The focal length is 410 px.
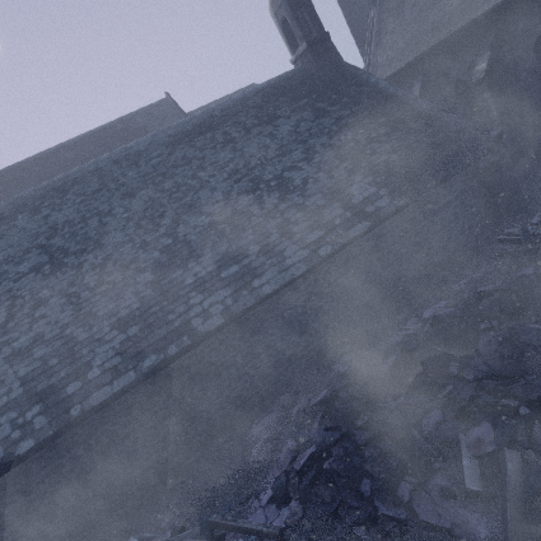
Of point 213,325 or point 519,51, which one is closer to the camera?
point 213,325

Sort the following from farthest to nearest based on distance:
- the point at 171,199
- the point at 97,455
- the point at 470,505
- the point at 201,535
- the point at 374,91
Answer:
the point at 374,91 → the point at 171,199 → the point at 97,455 → the point at 201,535 → the point at 470,505

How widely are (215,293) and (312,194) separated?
4.54m

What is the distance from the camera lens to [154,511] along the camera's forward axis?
10429mm

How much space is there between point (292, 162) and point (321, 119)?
8.75 feet

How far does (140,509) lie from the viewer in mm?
10814

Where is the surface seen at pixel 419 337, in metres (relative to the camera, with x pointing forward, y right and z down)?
(9.87, 3.72, 1.66)

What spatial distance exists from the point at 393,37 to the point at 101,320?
2023 cm

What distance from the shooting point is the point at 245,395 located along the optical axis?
11.4 meters

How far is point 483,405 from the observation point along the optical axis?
258 inches

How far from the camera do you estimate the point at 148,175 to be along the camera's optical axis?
14986mm

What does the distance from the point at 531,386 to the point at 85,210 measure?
1375 cm

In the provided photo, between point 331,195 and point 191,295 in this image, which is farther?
point 331,195

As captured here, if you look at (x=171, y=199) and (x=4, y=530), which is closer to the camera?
(x=4, y=530)

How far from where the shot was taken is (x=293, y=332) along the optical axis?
11688 mm

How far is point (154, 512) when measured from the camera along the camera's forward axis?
409 inches

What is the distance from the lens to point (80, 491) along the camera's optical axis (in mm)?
10394

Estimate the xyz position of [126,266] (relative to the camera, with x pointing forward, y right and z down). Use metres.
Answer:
(12.51, -4.17, -0.15)

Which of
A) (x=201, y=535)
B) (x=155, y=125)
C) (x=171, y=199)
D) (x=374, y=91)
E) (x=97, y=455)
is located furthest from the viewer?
(x=155, y=125)

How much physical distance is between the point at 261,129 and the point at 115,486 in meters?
12.2

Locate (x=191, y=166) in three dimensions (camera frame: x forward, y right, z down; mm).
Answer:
(14854, -2782, -3796)

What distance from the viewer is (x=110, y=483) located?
1057cm

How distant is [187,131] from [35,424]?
11.1 metres
